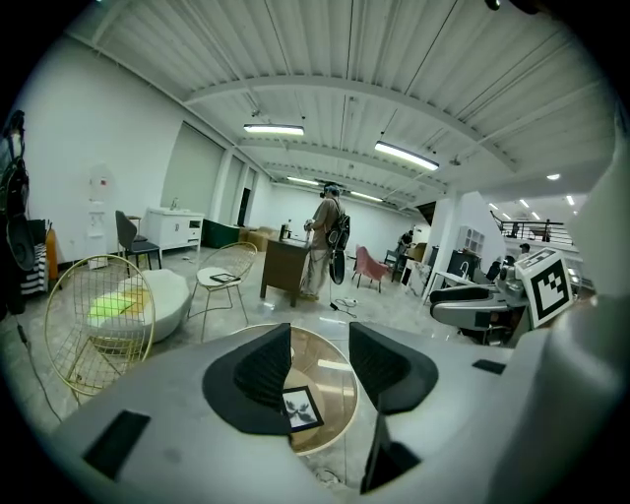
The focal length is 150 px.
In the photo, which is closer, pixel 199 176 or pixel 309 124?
pixel 309 124

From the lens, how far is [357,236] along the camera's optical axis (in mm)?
4819

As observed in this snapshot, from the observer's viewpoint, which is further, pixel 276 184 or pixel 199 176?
pixel 276 184

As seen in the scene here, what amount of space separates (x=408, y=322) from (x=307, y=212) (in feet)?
13.557

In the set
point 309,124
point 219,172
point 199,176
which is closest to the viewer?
point 309,124

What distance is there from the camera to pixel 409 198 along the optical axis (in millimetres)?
4411

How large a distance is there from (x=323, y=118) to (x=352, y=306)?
3077mm

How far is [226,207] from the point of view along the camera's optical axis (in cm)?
391.1

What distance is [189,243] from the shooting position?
7.617 feet

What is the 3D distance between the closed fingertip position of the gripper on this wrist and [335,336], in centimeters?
148.4

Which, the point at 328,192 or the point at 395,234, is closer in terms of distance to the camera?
the point at 328,192

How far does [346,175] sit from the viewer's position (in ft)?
14.488

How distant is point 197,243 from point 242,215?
2309 mm

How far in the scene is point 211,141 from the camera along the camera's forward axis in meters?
2.521

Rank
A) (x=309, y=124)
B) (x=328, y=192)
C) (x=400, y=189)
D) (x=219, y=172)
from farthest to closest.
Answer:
(x=400, y=189)
(x=219, y=172)
(x=309, y=124)
(x=328, y=192)

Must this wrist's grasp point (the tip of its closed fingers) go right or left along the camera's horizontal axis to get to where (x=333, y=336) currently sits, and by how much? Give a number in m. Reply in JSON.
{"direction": "right", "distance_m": 0.141}

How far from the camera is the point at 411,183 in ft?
11.565

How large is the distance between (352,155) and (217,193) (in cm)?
346.0

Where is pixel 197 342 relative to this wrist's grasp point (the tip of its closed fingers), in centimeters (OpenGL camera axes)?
(-90.4, -61.0, -71.7)

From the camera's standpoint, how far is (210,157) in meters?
2.704

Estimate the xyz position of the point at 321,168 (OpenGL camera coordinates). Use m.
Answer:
(0.103, 2.641, -4.303)

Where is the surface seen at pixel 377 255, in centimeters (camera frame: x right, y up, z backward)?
(201.9, -8.7, -486.4)

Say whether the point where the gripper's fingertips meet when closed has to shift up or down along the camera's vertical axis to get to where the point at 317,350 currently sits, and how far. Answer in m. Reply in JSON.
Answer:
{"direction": "down", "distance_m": 0.459}

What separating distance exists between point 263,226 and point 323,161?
2.586 m

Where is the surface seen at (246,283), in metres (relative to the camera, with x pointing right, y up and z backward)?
(-1.029, -0.434, -2.002)

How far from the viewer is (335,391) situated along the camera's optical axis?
498 mm

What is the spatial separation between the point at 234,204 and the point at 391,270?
5557 millimetres
